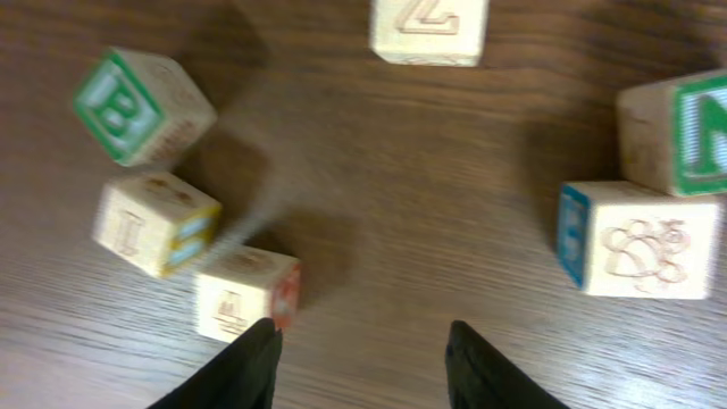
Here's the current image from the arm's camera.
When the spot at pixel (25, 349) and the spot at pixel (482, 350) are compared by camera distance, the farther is the spot at pixel (25, 349).
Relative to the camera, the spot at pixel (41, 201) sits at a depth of 7.5in.
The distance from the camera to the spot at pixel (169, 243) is 5.5in.
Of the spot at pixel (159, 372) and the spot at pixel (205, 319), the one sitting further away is the spot at pixel (159, 372).
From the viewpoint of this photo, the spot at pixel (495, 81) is 5.1in away.
